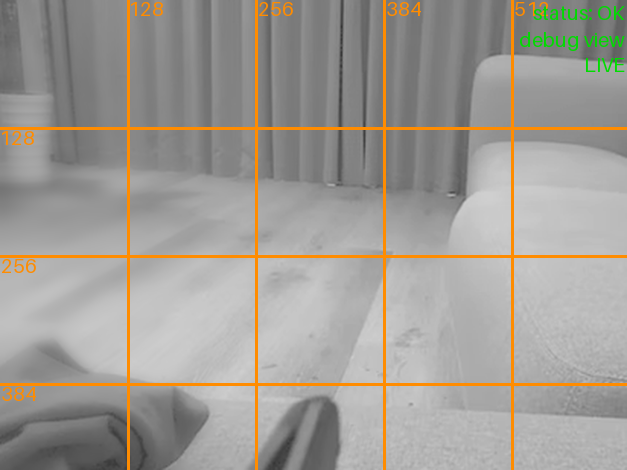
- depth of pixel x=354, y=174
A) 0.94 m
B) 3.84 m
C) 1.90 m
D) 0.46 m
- B
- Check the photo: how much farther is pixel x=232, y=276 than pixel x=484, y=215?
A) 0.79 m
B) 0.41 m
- A
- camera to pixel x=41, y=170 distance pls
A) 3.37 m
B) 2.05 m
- A
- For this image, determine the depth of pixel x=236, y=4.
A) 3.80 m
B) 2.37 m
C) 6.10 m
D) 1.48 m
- A
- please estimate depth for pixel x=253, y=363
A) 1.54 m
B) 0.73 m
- A
